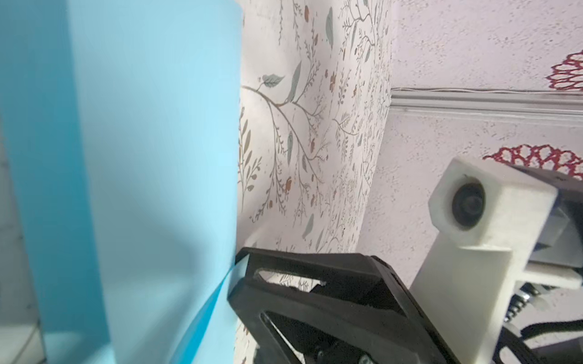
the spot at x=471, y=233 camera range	6.0 inches
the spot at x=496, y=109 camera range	31.0 inches
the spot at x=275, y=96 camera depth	7.1 inches
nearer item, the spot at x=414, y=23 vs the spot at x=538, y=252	The spot at x=538, y=252
